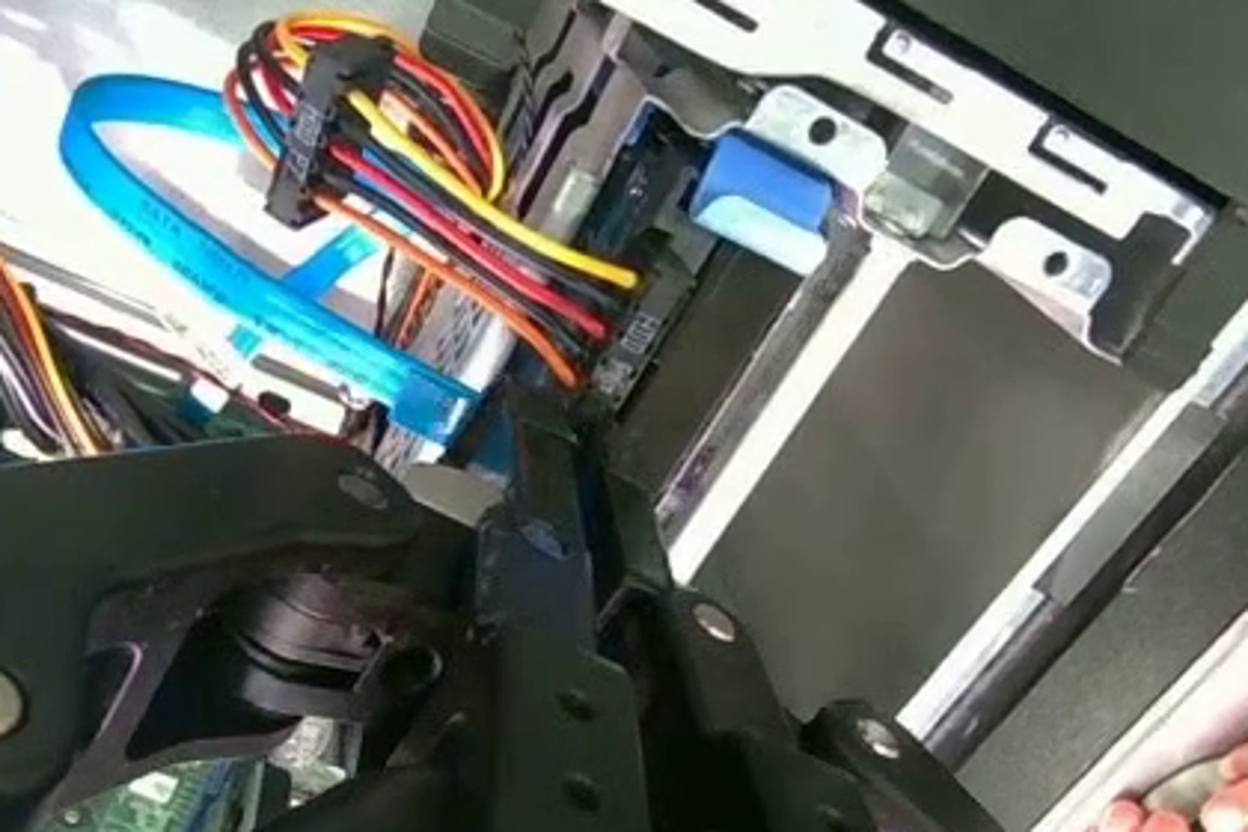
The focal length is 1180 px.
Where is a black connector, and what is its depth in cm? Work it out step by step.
Pixel: (358, 63)
Endpoints: (296, 226), (358, 37)
Apparent size = sqrt((358 - 296)**2 + (226 - 37)**2) = 199 px
Physical size ~ 2.5 cm
Depth = focal length * physical size / apparent size = 1180 * 2.5 / 199 = 14.8 cm
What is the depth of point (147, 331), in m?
0.260
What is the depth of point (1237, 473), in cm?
14.7
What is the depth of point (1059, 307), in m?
0.154
